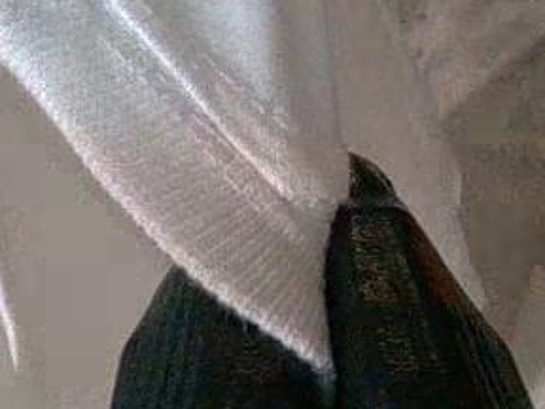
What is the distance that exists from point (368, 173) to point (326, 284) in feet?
0.052

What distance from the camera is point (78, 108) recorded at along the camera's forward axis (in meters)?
0.066

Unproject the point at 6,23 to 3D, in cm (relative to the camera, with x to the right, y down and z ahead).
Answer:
(-2.4, -1.6, 6.8)

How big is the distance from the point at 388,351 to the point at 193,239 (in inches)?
0.71

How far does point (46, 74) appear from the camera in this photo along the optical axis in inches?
2.61

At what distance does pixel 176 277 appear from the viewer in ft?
0.219

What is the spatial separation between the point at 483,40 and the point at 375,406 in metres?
0.944

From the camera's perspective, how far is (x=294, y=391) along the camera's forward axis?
0.063 metres

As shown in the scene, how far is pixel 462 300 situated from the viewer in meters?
0.069

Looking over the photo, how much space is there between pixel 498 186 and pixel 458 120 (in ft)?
0.323

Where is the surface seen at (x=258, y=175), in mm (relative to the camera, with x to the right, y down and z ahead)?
(-1, -3, 69)

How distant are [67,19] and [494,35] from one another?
3.090ft

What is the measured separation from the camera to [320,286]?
2.67 inches

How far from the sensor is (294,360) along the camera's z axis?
64 mm

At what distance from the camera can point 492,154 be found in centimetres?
85.8

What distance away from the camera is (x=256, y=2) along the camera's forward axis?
0.077 metres

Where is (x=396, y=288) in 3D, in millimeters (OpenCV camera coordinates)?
(10, 7, 66)
